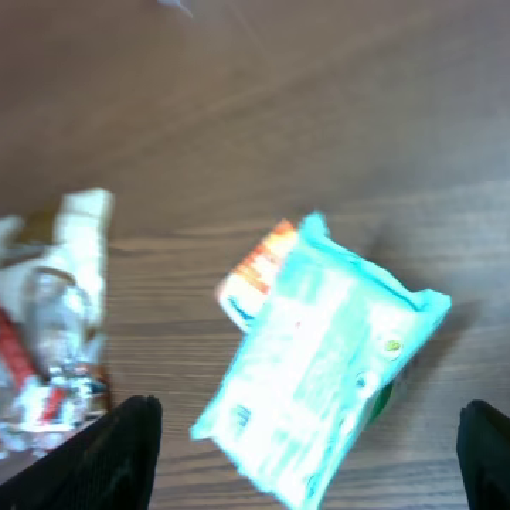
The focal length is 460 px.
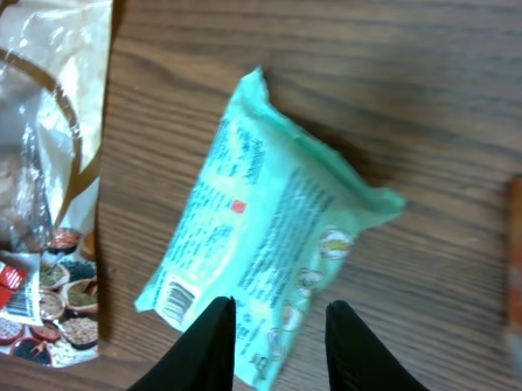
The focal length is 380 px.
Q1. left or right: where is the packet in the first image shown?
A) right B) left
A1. A

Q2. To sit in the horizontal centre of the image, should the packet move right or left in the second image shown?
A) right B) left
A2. A

